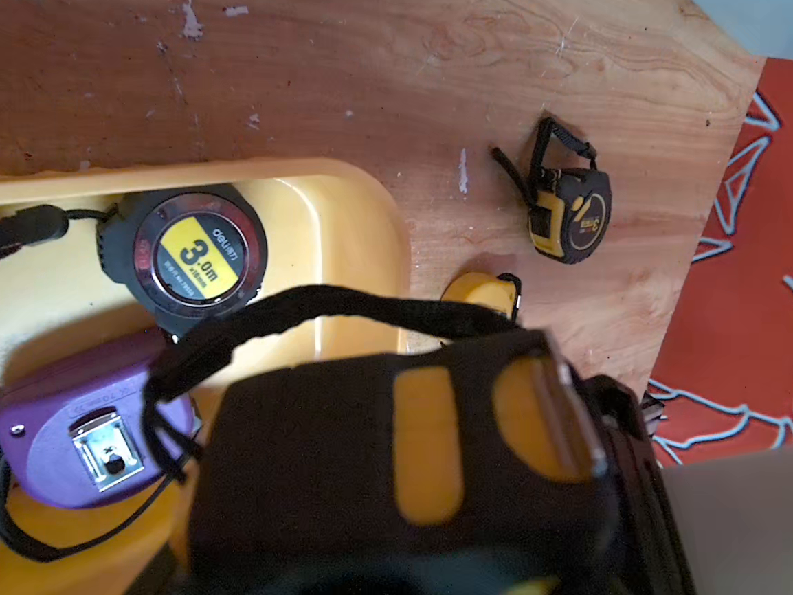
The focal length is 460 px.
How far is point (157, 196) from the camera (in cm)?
17.6
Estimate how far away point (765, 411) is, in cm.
57.3
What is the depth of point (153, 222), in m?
0.177
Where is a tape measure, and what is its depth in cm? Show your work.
Location: (183, 241)
Opposite edges: (118, 282), (256, 215)
Span in pixels = √((256 - 118)² + (282 - 215)²) = 153 px
Actual span ≈ 5.9 cm
Depth = focal length × actual span / span in pixels = 460 × 5.9 / 153 = 17.7 cm
